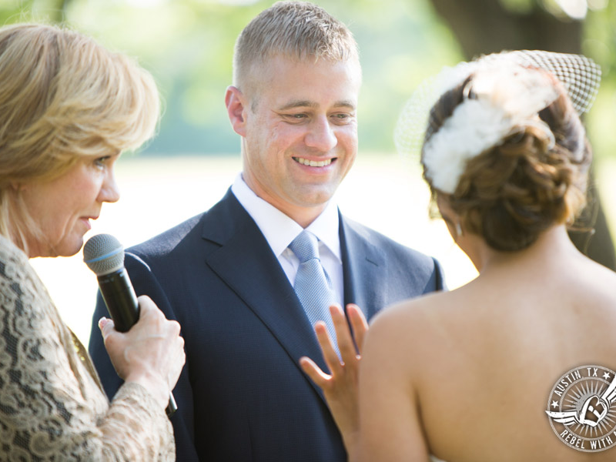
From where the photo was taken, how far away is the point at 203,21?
1472 centimetres

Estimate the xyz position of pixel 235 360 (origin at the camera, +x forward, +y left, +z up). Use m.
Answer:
(3.01, 0.28, -0.51)

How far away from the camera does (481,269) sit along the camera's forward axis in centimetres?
225

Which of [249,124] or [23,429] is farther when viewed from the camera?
[249,124]

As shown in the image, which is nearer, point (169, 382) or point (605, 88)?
point (169, 382)

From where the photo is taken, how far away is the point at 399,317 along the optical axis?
2.15 metres

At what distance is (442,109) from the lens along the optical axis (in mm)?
2306

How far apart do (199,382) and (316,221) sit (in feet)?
3.08

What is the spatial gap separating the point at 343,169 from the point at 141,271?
1103 millimetres

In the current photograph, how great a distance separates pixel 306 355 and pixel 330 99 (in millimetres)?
1128

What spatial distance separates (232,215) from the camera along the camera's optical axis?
3.43 meters

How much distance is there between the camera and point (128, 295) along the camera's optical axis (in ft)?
8.14

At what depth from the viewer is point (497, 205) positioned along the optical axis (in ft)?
7.01

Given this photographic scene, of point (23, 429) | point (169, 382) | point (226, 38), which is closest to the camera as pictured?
point (23, 429)

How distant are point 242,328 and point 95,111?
112 centimetres

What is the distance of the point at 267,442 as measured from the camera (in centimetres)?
294

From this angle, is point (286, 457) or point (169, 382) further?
point (286, 457)

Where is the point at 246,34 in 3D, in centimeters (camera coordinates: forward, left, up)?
(360, 29, 92)

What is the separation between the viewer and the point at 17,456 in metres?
1.92

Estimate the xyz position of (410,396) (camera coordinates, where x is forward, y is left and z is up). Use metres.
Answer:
(2.14, -0.28, -0.46)

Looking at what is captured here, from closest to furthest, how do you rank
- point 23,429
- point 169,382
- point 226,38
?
1. point 23,429
2. point 169,382
3. point 226,38

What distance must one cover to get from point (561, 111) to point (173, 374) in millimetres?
1411

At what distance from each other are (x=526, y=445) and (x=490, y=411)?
0.13 metres
